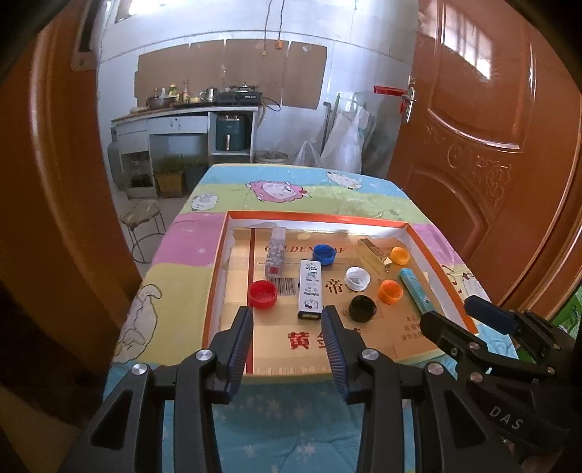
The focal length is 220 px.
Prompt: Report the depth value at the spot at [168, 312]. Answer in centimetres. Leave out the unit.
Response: 20.5

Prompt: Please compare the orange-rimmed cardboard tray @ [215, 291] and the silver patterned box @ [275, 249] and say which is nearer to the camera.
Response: orange-rimmed cardboard tray

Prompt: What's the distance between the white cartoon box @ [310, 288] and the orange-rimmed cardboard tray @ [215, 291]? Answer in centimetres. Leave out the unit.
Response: 10.0

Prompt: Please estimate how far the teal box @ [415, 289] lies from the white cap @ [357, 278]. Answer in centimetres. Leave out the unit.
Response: 8.2

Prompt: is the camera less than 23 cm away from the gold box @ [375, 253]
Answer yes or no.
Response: no

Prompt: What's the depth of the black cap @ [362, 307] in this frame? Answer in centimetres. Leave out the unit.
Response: 22.7

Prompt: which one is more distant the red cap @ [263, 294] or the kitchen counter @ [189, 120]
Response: kitchen counter

